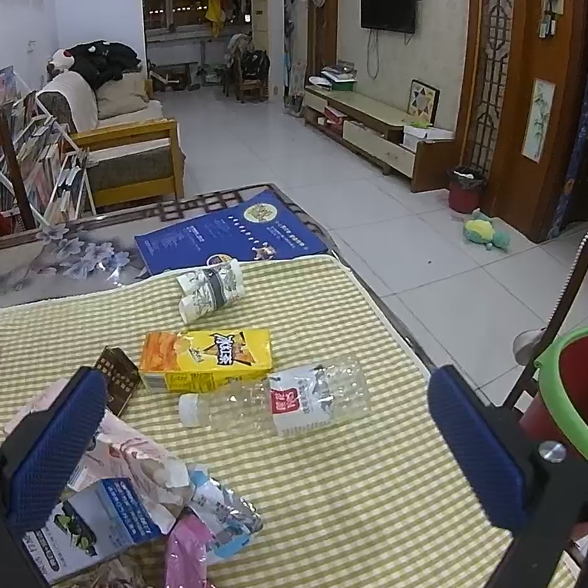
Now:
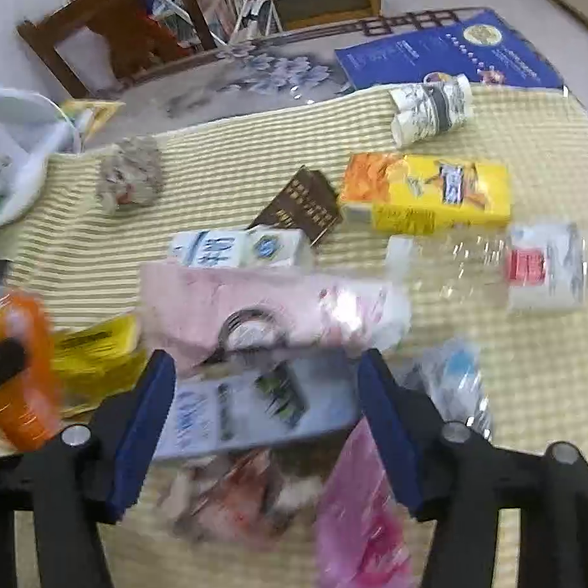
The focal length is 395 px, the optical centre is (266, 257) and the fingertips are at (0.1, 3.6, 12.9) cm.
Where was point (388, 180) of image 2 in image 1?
[175, 352]
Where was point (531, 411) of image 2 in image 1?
[315, 501]
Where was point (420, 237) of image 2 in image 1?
[204, 392]
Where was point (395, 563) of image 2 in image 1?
out of view
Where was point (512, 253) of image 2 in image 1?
[271, 394]
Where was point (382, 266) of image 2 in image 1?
[177, 418]
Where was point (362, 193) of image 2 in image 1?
[156, 365]
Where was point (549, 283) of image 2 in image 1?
[304, 410]
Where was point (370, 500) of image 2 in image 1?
[203, 586]
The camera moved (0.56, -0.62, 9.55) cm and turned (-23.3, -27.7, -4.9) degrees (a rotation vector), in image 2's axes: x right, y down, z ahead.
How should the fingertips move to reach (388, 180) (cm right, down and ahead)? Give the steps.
Same point in image 1: (175, 352)
Lens distortion: too large to triangulate
Estimated depth ~ 28.8 cm
Right of the camera ~ 9.4 cm
Down from the camera ~ -5.9 cm
Offset = (right, down, depth) - fingertips = (9.4, -5.9, 28.8) - (0.1, 3.6, 12.9) = (9.3, -9.5, 15.9) cm
Is that point where the fingertips would close? no
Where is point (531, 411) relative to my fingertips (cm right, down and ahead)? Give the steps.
Same point in image 1: (315, 501)
Lens distortion: too large to triangulate
Estimated depth ~ 19.4 cm
Right of the camera ~ 16.8 cm
Down from the camera ~ 9.8 cm
Offset = (right, down, depth) - fingertips = (16.8, 9.8, 19.4) - (0.1, 3.6, 12.9) = (16.7, 6.2, 6.5) cm
Is that point where the fingertips would close? no
